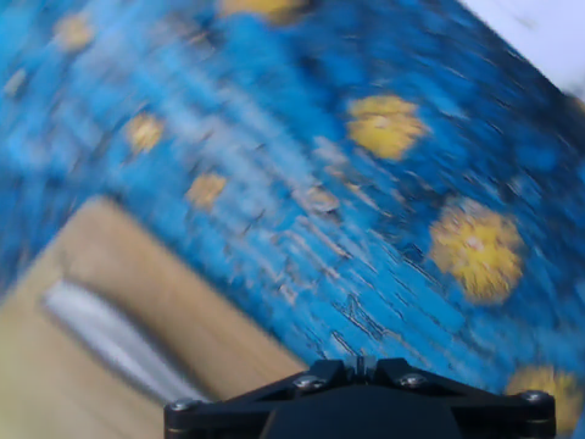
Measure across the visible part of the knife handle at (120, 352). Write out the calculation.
Actual span ≈ 2.7 cm
Edges: (109, 366), (141, 330)
Apparent span = √((141 − 109)² + (366 − 330)²) = 48 px
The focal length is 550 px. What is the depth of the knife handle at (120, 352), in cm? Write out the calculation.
Distance = focal length × actual span / apparent span = 550 × 2.7 / 48 = 30.9 cm
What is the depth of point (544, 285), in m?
0.359
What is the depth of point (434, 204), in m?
0.359
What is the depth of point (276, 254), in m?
0.357
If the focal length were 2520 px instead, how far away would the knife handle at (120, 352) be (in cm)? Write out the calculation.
Distance = focal length × actual span / apparent span = 2520 × 2.7 / 48 = 141.8 cm
